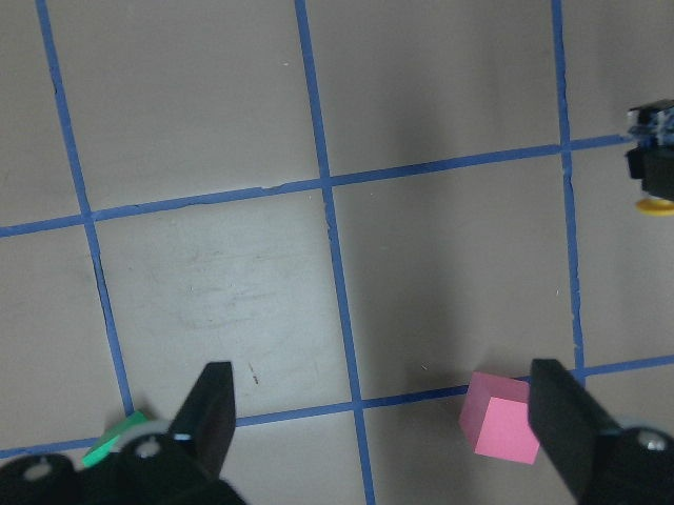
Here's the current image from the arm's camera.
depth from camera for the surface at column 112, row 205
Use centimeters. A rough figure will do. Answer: 48 cm
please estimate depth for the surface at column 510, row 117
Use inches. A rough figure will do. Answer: 19 in
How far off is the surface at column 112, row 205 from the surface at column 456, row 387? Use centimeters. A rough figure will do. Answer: 39 cm
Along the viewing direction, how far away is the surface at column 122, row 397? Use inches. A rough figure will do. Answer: 20 in
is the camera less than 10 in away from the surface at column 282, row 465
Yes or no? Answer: no
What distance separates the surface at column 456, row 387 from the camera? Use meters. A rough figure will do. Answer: 0.52 m
